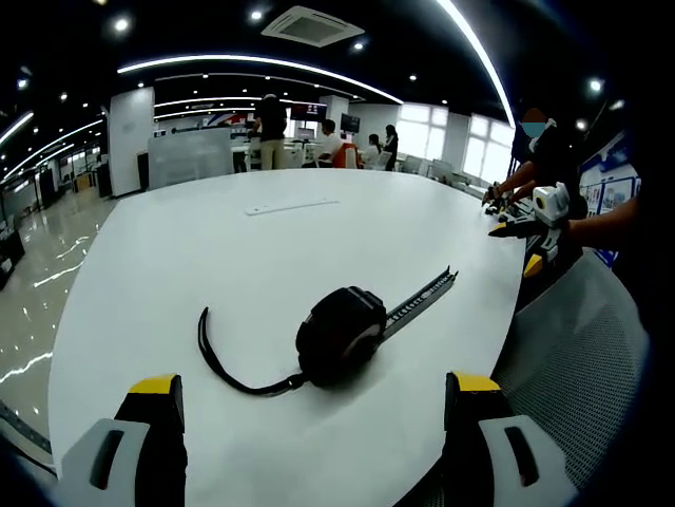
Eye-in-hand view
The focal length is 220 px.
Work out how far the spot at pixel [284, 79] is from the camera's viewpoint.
About 13.6 feet.
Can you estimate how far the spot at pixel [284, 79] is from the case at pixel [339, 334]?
20.8 feet
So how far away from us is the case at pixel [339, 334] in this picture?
0.5 feet from the camera.
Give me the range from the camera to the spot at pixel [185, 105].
Around 13.3 feet.
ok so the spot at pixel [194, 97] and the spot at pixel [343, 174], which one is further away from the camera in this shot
The spot at pixel [194, 97] is deeper.
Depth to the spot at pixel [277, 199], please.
2.1 feet or so.
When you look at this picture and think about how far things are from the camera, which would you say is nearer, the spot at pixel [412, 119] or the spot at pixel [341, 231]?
Looks like the spot at pixel [341, 231].
